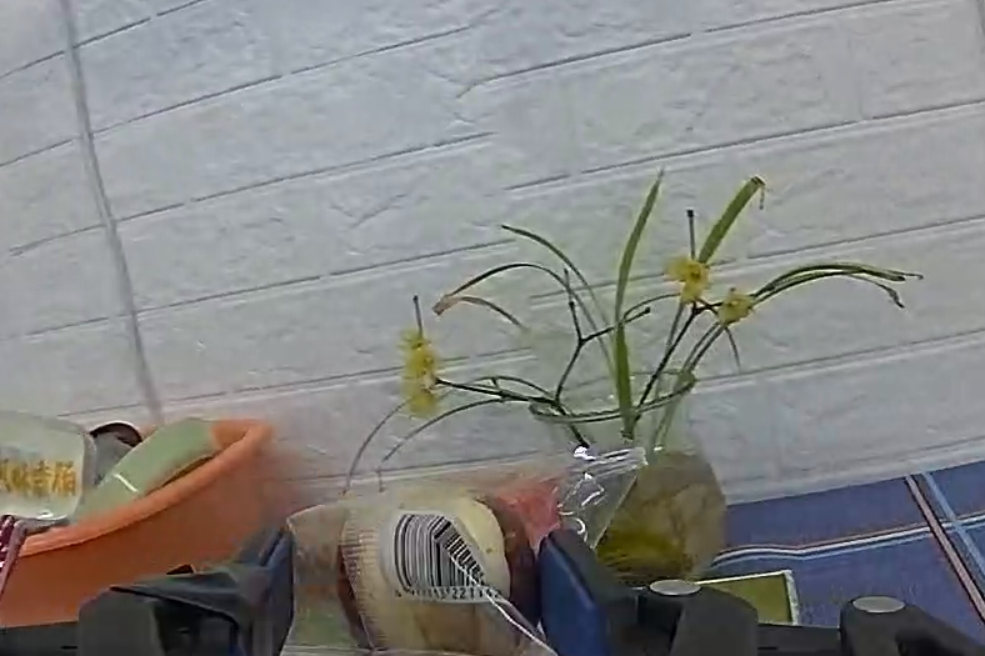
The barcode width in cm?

Looks like 1.3 cm.

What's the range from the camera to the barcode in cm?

It's roughly 13.1 cm from the lens.

